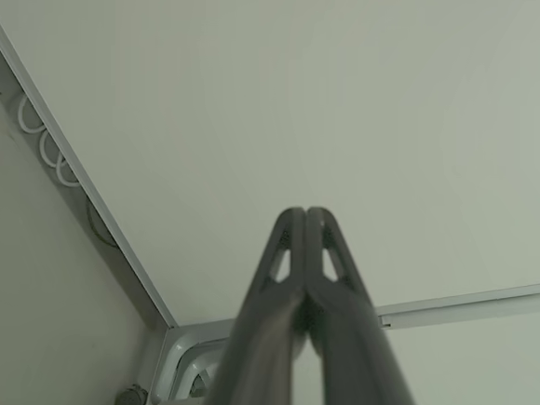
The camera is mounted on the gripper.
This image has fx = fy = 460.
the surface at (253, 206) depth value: 0.79 m
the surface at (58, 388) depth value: 0.75 m
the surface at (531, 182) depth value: 0.70 m
